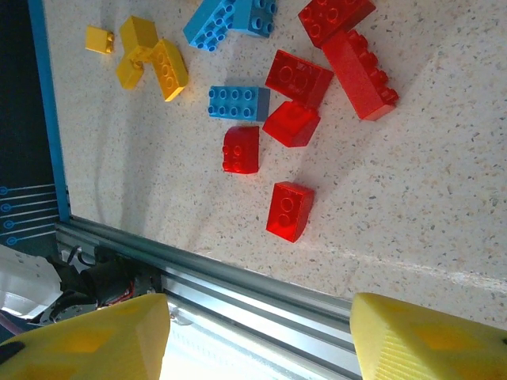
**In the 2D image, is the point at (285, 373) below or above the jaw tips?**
Below.

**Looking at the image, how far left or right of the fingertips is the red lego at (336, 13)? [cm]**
6 cm to the right.

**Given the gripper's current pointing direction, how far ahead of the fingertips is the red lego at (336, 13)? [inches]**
8 in.

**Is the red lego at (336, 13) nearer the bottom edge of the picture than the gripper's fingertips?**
No.

